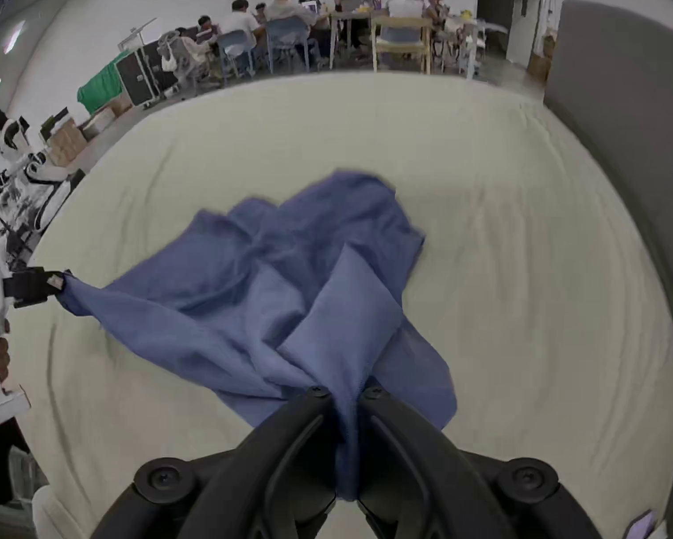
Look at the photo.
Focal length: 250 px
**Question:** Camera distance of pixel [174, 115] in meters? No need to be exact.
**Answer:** 0.79

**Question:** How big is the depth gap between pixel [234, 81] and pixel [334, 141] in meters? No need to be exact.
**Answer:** 2.28

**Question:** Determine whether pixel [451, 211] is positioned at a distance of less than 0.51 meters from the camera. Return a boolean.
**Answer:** true

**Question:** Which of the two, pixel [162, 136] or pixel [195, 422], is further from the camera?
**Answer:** pixel [162, 136]

